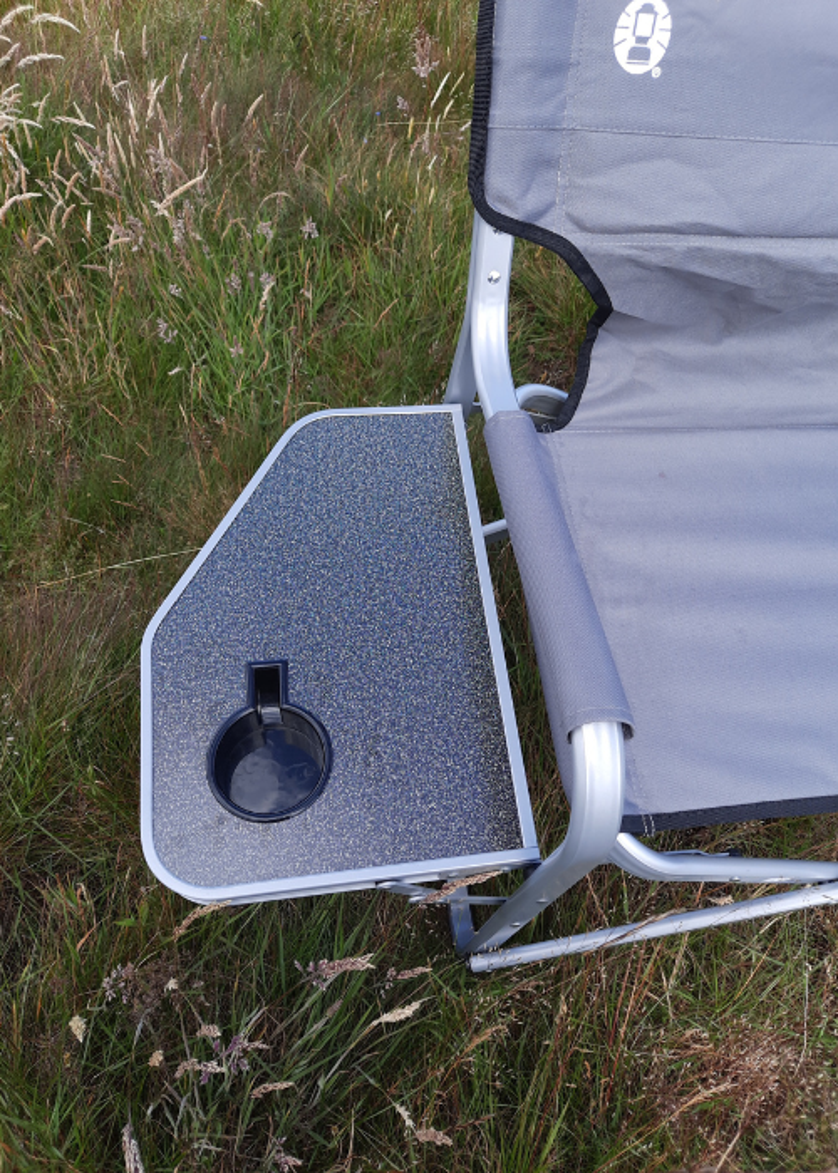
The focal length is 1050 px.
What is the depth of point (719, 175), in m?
0.88
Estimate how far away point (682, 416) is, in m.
0.99
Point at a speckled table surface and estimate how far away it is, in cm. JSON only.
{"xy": [349, 661], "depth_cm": 81.8}
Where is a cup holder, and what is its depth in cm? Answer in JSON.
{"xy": [268, 753], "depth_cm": 79.7}
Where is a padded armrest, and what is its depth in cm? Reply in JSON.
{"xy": [552, 583], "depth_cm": 74.2}
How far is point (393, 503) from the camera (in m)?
0.91
